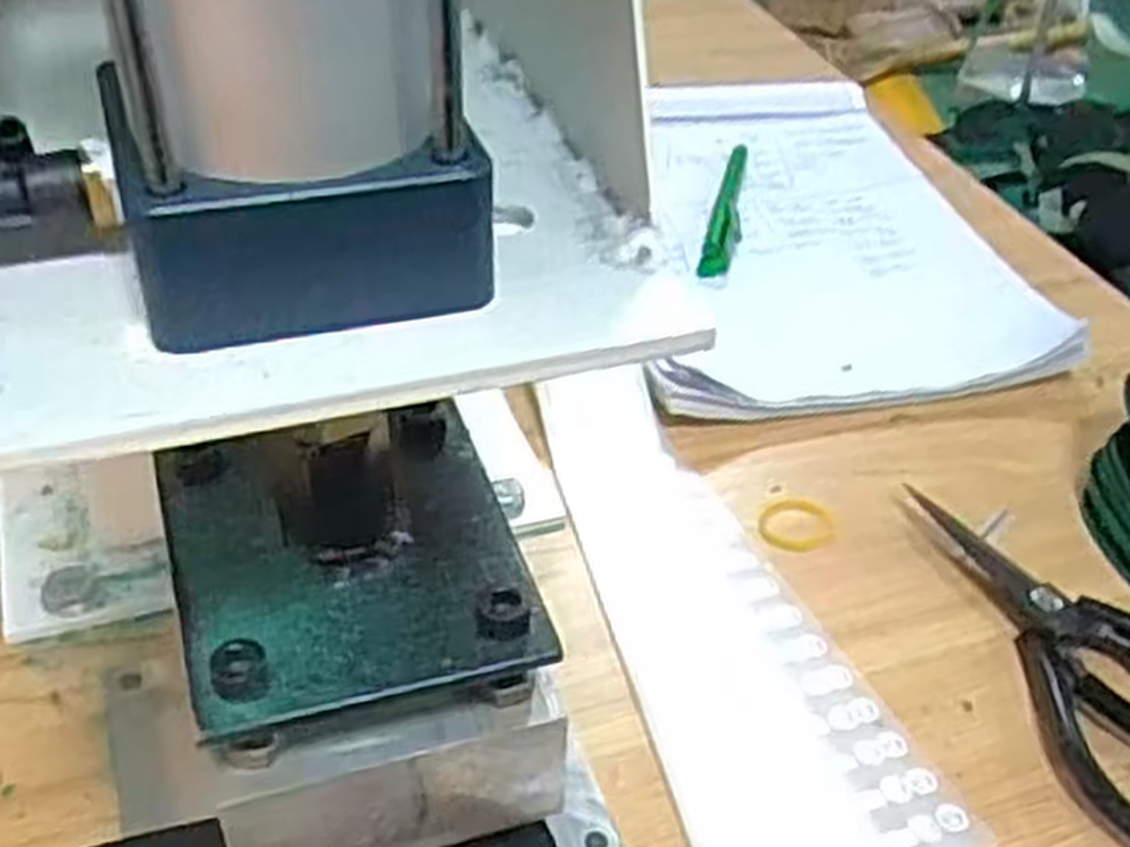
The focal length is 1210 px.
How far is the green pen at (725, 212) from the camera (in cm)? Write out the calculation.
Edges: (743, 144), (712, 279)
Physical size across the line of sight ~ 7.5 cm
Apparent size = sqrt((743 - 712)**2 + (279 - 144)**2) = 139 px
Depth = focal length * physical size / apparent size = 1210 * 7.5 / 139 = 65.3 cm
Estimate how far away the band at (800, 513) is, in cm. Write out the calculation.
Edges: (756, 525), (833, 525)
Physical size across the line of sight ~ 3.1 cm
Apparent size = 833 - 756 = 77 px
Depth = focal length * physical size / apparent size = 1210 * 3.1 / 77 = 48.7 cm
